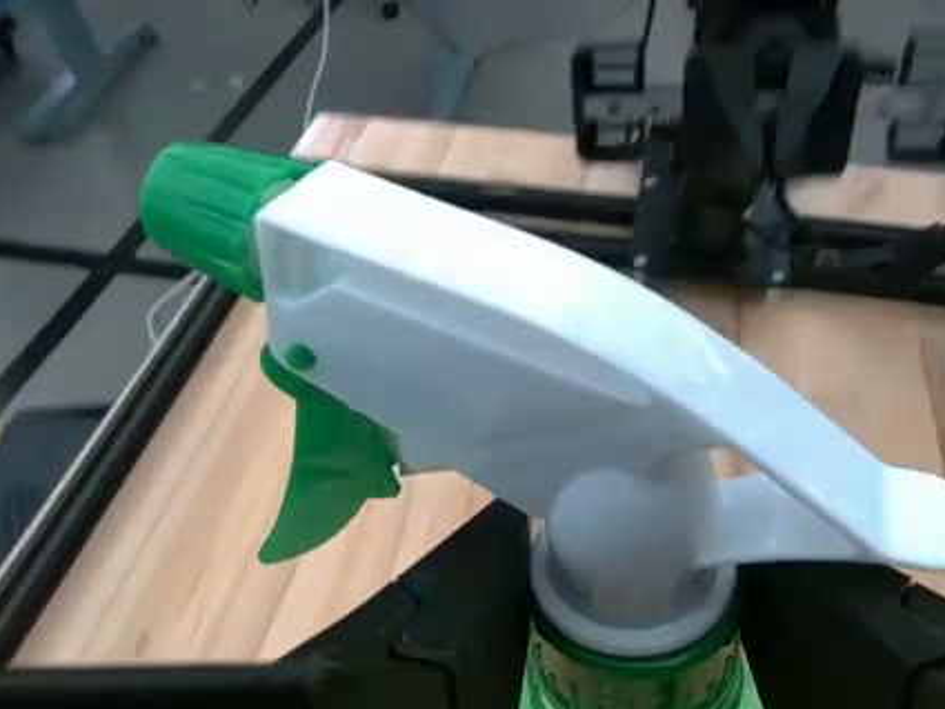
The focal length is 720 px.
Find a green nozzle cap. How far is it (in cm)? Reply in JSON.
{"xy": [210, 185], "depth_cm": 7.5}
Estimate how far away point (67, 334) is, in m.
1.702
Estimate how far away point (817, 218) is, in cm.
60.7
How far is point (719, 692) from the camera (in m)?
0.092
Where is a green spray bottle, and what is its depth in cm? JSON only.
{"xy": [470, 354], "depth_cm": 7.1}
